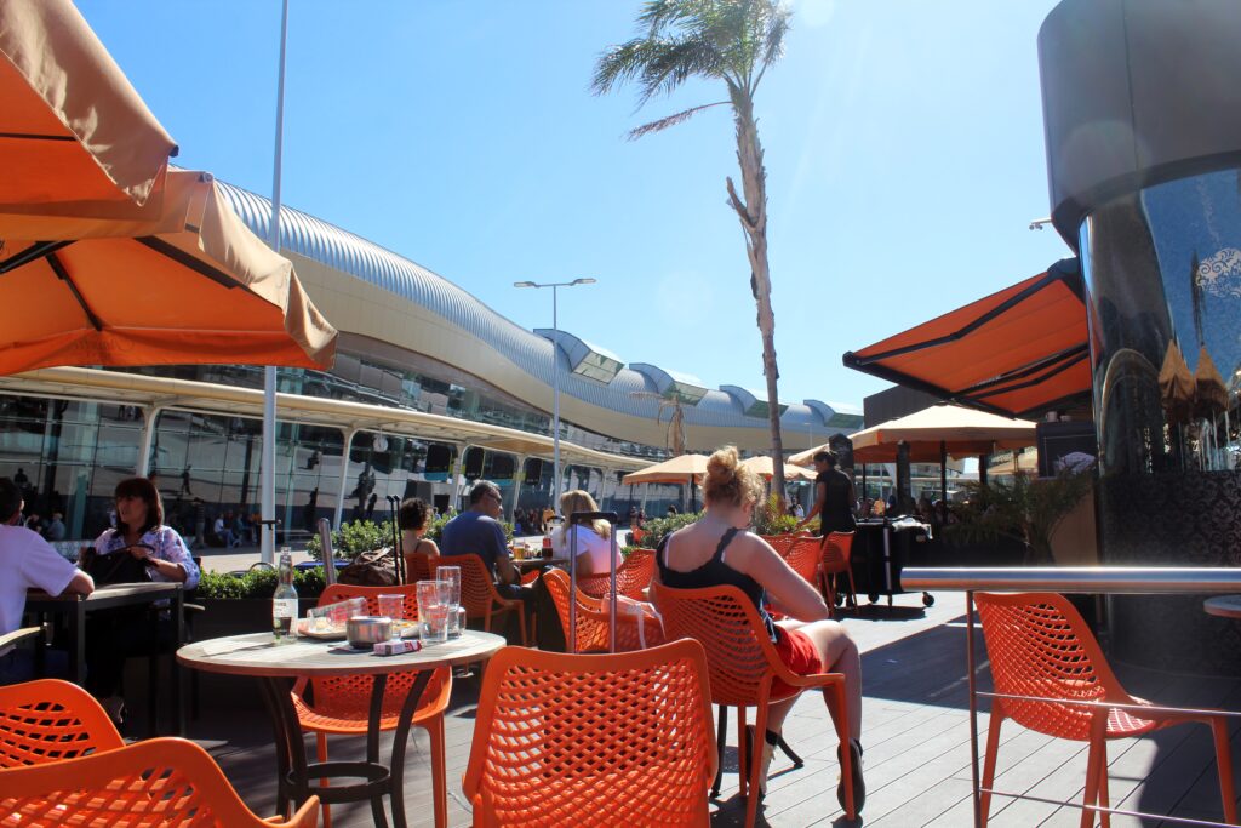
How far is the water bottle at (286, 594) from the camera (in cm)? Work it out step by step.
Edge pixels: (285, 547), (285, 640)
True size ≈ 34.1 cm
Apparent size = 640 - 547 = 93 px
Focal length ≈ 890 px
Depth = focal length × true size / apparent size = 890 × 34.1 / 93 = 326.3 cm
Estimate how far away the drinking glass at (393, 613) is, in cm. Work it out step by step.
Edge pixels: (391, 593), (391, 637)
True size ≈ 16.6 cm
Apparent size = 637 - 593 = 44 px
Depth = focal length × true size / apparent size = 890 × 16.6 / 44 = 335.8 cm
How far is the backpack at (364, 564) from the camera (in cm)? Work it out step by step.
Edge pixels: (337, 577), (397, 570)
True size ≈ 39.8 cm
Apparent size = √((397 - 337)² + (577 - 570)²) = 60 px
Depth = focal length × true size / apparent size = 890 × 39.8 / 60 = 590.4 cm
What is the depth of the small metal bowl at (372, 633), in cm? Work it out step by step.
Edge pixels: (346, 632), (392, 632)
True size ≈ 15.6 cm
Apparent size = 392 - 346 = 46 px
Depth = focal length × true size / apparent size = 890 × 15.6 / 46 = 301.8 cm
